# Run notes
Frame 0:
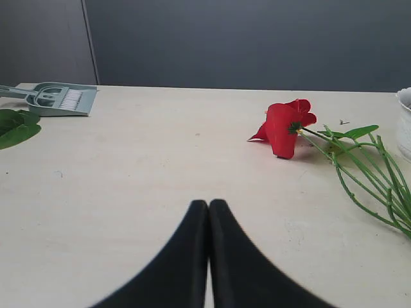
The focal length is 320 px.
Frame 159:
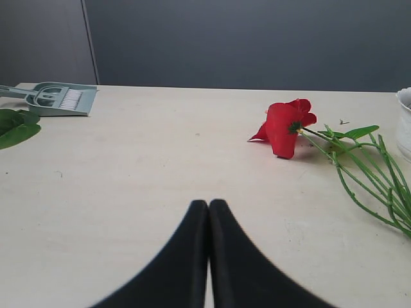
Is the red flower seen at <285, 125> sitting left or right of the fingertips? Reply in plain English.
With the gripper as reference, the red flower seen at <285, 125> sits to the right.

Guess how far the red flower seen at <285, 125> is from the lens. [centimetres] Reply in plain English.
The red flower seen at <285, 125> appears at a camera distance of 43.3 cm.

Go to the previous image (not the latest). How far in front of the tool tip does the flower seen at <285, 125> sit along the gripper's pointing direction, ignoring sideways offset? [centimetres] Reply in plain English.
The axial distance from the jaws to the flower seen at <285, 125> is 31.1 cm.

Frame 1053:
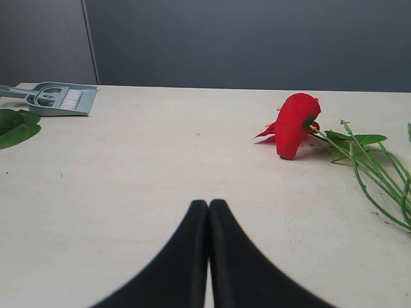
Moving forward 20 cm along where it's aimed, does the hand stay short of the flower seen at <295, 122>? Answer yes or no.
yes

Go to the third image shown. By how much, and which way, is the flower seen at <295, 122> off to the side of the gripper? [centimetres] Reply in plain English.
The left/right displacement of the flower seen at <295, 122> relative to the tool tip is 12.0 cm right.

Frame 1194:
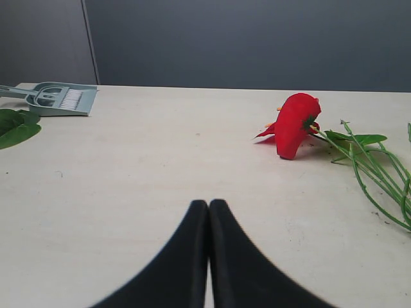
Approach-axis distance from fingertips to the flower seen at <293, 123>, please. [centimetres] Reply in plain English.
The approach-axis offset between the TCP and the flower seen at <293, 123> is 30.4 cm.

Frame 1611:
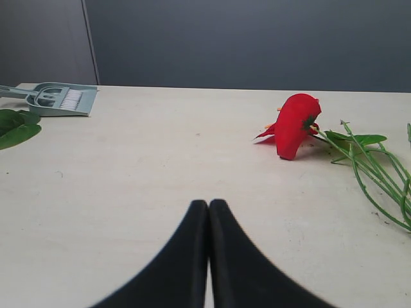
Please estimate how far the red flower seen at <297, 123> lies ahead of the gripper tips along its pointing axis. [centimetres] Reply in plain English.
Along the tool axis, the red flower seen at <297, 123> sits beyond the tool tip by 31.9 cm.

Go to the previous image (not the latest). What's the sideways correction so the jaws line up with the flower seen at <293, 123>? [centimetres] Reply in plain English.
The lateral offset of the flower seen at <293, 123> from the gripper fingertips is 11.8 cm right.

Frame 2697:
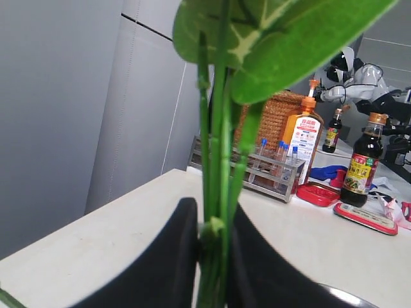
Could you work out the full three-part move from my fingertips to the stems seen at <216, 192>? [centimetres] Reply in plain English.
The arm brings its fingertips to the stems seen at <216, 192> by translating the gripper 0.2 cm right, 2.2 cm up and 1.4 cm back.

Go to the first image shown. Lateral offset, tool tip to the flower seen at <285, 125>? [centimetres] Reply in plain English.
The horizontal offset in the image from the tool tip to the flower seen at <285, 125> is 11.0 cm right.

